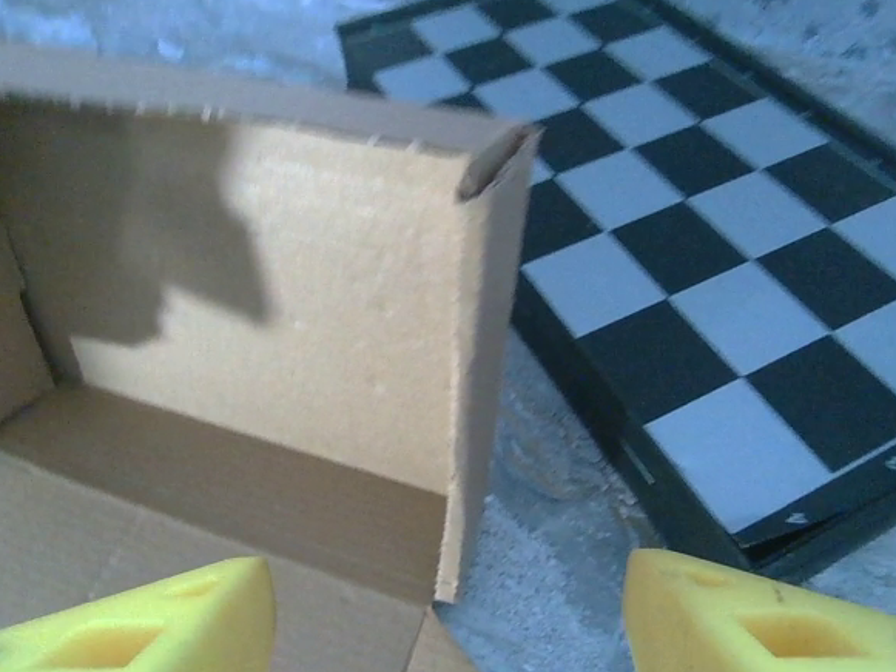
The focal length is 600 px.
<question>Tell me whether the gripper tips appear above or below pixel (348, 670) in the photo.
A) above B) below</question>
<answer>A</answer>
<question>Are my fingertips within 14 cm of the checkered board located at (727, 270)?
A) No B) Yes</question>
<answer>A</answer>
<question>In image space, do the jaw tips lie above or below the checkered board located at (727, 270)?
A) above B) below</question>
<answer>B</answer>
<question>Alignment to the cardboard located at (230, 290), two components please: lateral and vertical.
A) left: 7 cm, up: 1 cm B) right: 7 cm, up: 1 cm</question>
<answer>A</answer>
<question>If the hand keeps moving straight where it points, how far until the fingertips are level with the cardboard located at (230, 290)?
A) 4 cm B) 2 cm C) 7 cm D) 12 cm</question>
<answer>D</answer>
